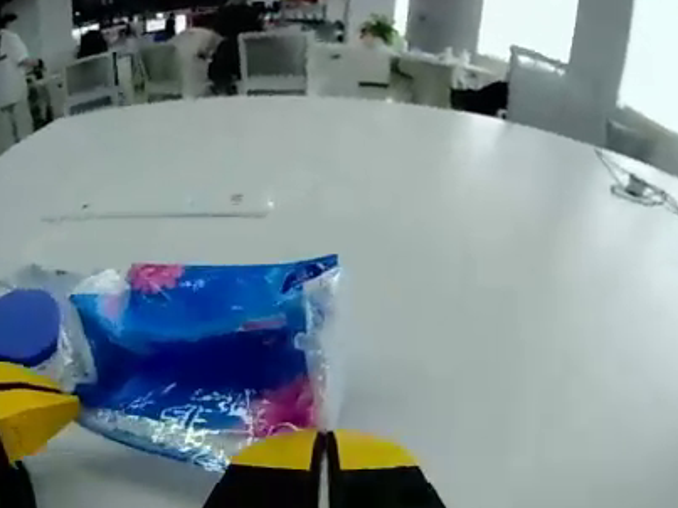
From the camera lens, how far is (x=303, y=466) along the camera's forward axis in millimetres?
78

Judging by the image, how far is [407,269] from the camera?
0.990 feet

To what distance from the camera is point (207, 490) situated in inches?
5.57

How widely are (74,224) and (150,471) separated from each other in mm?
307

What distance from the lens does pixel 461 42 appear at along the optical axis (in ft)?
12.78

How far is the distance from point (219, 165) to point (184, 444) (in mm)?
398

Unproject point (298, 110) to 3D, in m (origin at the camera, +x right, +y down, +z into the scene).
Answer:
(-0.082, -0.307, 0.711)

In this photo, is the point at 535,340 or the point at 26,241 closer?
the point at 535,340

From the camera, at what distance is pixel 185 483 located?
5.59 inches

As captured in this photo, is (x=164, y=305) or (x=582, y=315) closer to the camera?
(x=164, y=305)

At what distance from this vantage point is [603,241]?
391mm

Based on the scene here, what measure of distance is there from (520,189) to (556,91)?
2.644ft

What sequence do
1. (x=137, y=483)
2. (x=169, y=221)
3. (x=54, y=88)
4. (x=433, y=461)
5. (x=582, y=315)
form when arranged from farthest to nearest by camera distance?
(x=54, y=88)
(x=169, y=221)
(x=582, y=315)
(x=433, y=461)
(x=137, y=483)

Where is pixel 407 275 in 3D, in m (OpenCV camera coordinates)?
(0.058, 0.017, 0.295)

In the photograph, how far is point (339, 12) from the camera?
4830 millimetres

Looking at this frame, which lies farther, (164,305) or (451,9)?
(451,9)

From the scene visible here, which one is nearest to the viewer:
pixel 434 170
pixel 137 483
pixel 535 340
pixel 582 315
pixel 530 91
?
pixel 137 483

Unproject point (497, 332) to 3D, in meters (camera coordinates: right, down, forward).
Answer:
(0.122, 0.058, 0.250)

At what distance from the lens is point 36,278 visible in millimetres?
225

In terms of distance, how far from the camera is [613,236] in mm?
408

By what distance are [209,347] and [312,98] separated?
788mm

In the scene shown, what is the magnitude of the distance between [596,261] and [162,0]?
3.50 m

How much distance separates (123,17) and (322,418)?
3.78 metres
